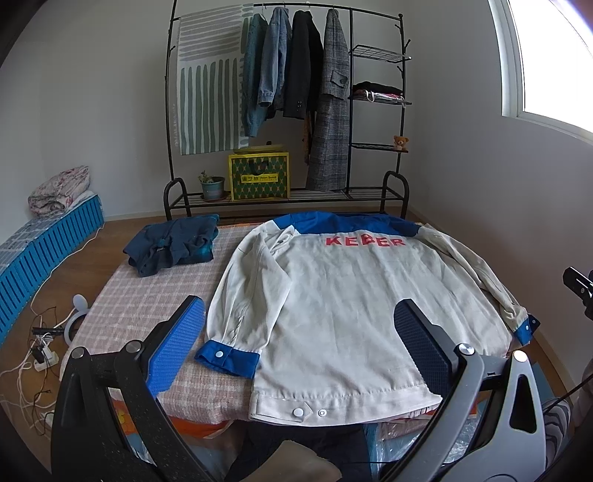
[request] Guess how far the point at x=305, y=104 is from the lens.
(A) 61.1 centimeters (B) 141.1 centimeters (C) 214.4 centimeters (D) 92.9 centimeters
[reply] (D) 92.9 centimeters
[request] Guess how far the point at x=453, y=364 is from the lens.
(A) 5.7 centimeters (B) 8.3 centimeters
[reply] (A) 5.7 centimeters
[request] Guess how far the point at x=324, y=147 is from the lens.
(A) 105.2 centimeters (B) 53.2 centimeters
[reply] (A) 105.2 centimeters
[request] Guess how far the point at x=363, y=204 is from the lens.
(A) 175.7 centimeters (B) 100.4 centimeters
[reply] (A) 175.7 centimeters
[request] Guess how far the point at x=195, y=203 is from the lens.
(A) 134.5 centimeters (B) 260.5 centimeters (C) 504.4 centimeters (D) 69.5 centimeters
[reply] (A) 134.5 centimeters
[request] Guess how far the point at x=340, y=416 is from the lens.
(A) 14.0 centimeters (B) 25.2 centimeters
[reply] (B) 25.2 centimeters
